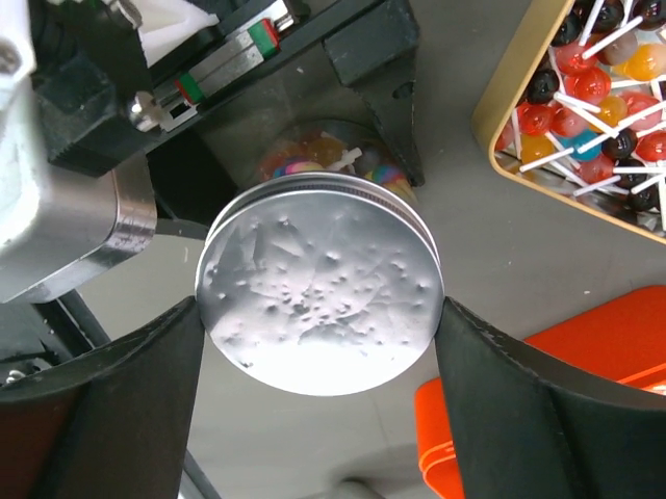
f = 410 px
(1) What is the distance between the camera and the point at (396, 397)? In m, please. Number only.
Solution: 0.306
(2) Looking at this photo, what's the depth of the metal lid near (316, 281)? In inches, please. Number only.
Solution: 5.1
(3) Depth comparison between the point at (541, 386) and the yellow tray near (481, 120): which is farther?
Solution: yellow tray near (481, 120)
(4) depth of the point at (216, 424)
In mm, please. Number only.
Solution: 345
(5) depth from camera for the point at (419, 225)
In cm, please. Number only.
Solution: 12.8
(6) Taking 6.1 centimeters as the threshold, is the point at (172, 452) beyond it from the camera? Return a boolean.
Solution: true
